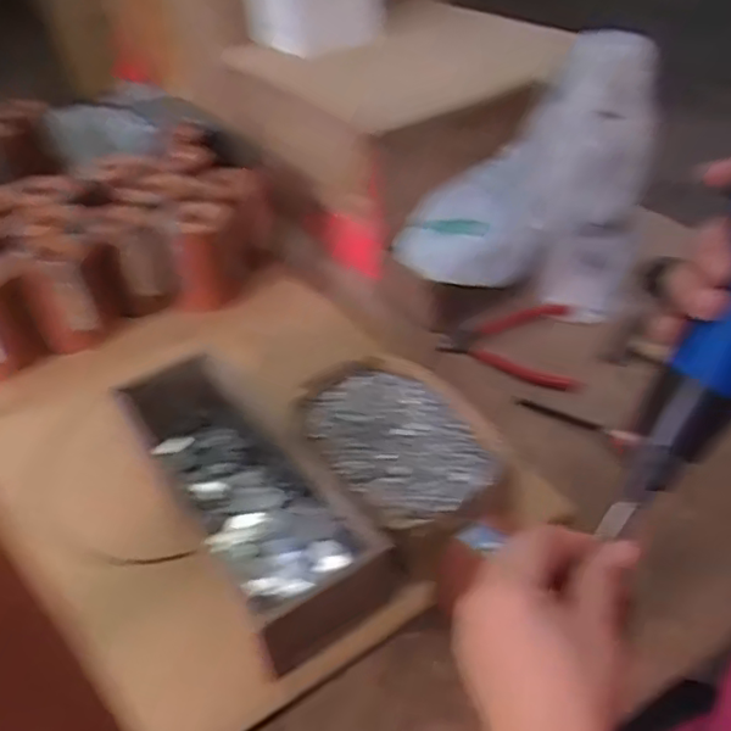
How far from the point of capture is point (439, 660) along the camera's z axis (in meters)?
0.478

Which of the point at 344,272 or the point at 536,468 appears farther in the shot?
the point at 344,272

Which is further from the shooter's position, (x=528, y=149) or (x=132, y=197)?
(x=132, y=197)

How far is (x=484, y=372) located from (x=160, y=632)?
361 mm

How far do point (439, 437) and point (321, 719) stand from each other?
0.214m

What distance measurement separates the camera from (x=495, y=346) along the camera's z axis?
0.727 m

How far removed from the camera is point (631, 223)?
2.312 ft

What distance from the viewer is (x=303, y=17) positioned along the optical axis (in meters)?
0.945

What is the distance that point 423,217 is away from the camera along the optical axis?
74.0 centimetres

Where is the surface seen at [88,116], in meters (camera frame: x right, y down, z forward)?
(-0.438, -0.394, 1.160)

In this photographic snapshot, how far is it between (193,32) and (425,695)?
41.07 inches

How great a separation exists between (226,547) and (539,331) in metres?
0.387

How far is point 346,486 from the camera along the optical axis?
0.535 meters

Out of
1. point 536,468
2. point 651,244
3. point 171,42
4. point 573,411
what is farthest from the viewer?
point 171,42

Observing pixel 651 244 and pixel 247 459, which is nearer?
pixel 247 459

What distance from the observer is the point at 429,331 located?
29.66 inches

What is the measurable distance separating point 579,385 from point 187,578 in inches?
14.82

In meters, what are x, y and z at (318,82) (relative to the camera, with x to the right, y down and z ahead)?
(-0.059, -0.353, 0.915)

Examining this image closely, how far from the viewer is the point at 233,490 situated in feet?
1.824

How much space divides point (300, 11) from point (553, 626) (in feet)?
2.824

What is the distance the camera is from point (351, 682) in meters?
0.473

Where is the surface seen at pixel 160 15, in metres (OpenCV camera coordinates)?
(-0.333, -0.569, 1.191)

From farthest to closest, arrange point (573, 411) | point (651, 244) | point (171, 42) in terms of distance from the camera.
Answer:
point (171, 42)
point (651, 244)
point (573, 411)
